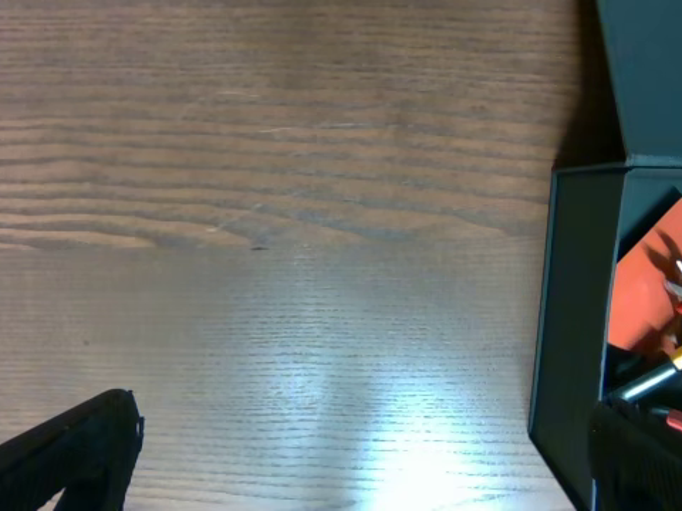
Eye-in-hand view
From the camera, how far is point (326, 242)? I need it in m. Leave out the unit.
0.292
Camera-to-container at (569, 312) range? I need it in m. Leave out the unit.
0.254
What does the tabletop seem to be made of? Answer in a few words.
Brown grained wood
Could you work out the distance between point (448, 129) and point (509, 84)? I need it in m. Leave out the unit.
0.046
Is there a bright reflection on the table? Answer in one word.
Yes
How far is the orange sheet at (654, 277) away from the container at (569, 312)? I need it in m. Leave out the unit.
0.069
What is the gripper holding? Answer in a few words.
Nothing visible
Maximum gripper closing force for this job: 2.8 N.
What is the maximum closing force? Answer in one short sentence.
The maximum closing force is 2.8 N.
